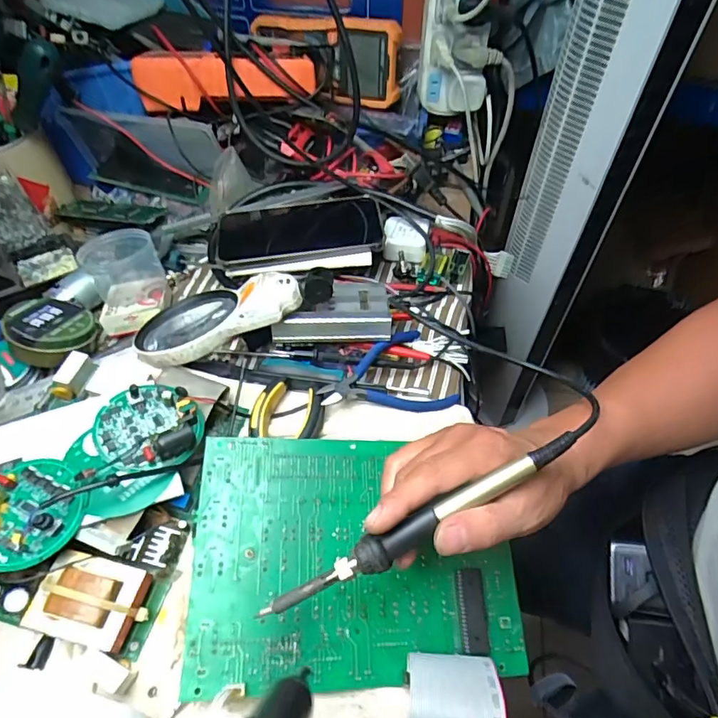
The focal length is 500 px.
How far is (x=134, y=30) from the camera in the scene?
1.825 feet

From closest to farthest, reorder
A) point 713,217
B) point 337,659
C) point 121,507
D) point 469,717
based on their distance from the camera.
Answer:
point 469,717, point 337,659, point 121,507, point 713,217

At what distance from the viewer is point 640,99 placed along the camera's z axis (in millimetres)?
563

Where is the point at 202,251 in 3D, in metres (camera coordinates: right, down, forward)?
(-0.164, -0.113, 0.548)

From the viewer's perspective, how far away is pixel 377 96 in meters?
0.64

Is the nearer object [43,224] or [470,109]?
[43,224]

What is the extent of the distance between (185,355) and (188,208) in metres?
0.23

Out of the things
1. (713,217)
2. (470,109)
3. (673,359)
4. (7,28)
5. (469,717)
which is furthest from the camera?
(713,217)

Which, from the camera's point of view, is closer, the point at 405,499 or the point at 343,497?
the point at 405,499

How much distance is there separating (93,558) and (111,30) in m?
0.52

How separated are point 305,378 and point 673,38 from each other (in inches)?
20.29

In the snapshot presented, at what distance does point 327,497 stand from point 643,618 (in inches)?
10.08

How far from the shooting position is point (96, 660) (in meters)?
0.30

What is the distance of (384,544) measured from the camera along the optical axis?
284mm

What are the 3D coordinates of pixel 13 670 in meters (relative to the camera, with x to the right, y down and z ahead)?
(-0.217, 0.196, 0.319)

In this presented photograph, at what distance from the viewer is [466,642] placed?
12.57 inches

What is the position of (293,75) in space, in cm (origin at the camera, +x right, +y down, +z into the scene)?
(-6.5, -28.4, 52.3)

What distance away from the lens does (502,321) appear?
86.5 centimetres

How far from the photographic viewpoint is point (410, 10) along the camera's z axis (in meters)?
0.77

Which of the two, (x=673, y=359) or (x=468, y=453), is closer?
(x=468, y=453)

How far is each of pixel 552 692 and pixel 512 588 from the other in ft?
0.35

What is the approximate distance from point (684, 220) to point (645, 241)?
3.73 inches

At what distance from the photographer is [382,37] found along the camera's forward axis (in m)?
0.58
